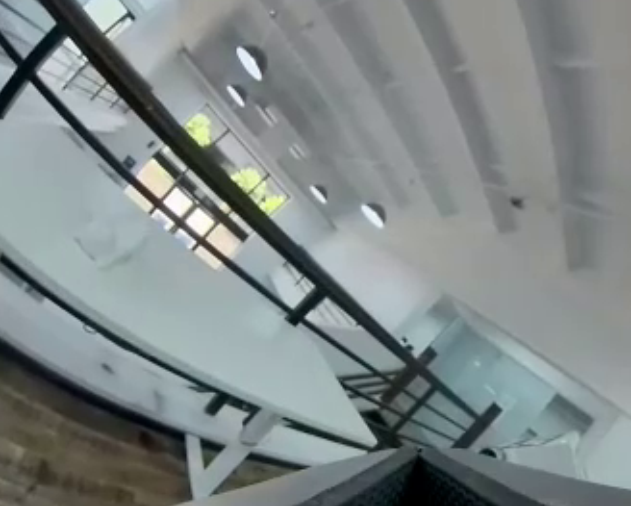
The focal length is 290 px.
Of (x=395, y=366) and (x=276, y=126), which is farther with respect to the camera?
(x=276, y=126)

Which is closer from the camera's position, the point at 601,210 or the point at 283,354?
the point at 283,354

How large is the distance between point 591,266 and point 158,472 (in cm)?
522.5

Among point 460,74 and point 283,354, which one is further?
point 460,74

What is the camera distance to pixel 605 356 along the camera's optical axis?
2442 mm

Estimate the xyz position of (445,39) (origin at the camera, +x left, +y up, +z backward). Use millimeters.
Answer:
(-1413, 2802, -3148)

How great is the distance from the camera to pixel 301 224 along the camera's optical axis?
8130mm

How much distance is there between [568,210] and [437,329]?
3634 mm

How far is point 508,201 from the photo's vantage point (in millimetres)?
4051

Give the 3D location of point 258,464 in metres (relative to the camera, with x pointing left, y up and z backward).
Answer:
(0.407, -1.197, -1.481)

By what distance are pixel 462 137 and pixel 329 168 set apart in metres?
4.029

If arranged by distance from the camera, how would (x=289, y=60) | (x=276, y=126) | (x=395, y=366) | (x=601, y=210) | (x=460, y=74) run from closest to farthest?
1. (x=601, y=210)
2. (x=460, y=74)
3. (x=395, y=366)
4. (x=289, y=60)
5. (x=276, y=126)

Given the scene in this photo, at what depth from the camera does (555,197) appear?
2952 mm

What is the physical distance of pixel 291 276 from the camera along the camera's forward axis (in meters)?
7.922

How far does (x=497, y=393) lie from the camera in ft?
14.211

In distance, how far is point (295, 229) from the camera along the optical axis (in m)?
8.070

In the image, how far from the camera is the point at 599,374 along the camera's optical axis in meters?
2.396

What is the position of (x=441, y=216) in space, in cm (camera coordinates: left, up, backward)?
(-260.7, 85.2, -582.3)

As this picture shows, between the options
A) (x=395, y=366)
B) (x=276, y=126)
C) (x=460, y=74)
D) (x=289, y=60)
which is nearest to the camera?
(x=460, y=74)

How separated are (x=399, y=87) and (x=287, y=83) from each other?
9.253ft

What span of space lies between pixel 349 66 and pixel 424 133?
1.712m

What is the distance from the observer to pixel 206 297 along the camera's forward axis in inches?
35.13

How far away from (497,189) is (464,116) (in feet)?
4.164
